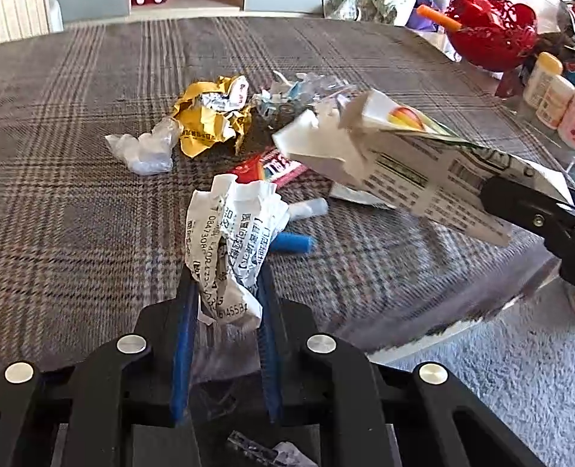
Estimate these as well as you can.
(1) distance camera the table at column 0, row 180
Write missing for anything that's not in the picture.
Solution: I'd say 9.9 inches.
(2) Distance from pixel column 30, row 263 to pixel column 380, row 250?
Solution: Roughly 10.2 inches.
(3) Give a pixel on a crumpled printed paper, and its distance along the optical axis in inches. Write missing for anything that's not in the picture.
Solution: column 234, row 243, 4.2 inches
